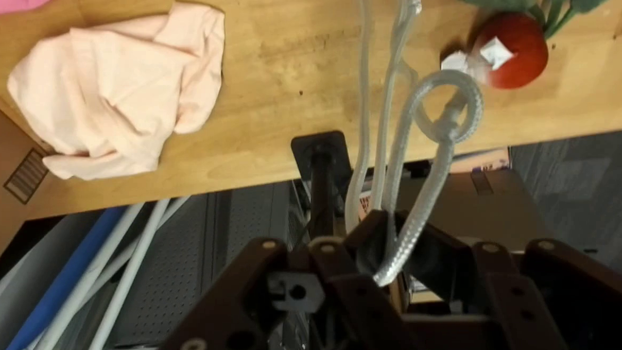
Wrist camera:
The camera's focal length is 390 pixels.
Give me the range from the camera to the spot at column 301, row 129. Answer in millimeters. 540 mm, roughly.
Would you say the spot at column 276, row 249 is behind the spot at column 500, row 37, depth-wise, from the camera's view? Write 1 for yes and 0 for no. 0
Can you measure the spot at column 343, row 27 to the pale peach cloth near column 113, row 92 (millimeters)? approx 268 mm
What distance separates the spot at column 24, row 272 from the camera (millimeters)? About 1191 mm from the camera.
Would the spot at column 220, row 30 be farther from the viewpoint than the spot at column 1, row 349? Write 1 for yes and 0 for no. 0
